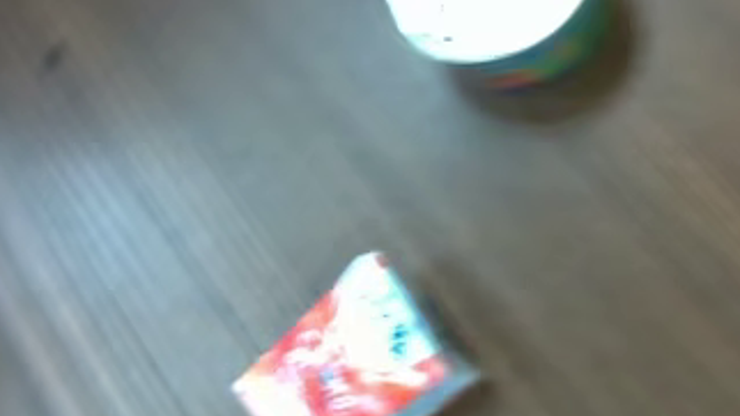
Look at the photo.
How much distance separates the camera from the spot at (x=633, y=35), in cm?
26 cm

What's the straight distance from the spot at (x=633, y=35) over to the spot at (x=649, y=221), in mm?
67 mm

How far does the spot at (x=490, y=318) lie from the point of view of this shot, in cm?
27 cm

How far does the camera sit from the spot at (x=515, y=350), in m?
0.26 m

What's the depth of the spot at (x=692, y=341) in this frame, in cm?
23 cm

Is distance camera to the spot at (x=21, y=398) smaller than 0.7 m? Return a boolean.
true

